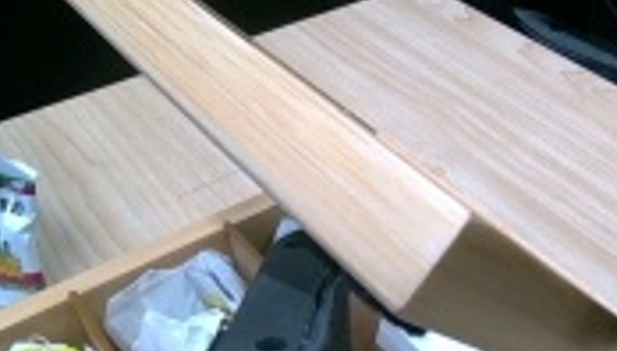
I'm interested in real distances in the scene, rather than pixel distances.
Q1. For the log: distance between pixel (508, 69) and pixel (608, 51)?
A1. 132.9 cm

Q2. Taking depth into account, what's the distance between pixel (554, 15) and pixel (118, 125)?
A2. 147.3 cm

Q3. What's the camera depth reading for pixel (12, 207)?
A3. 41.8 cm

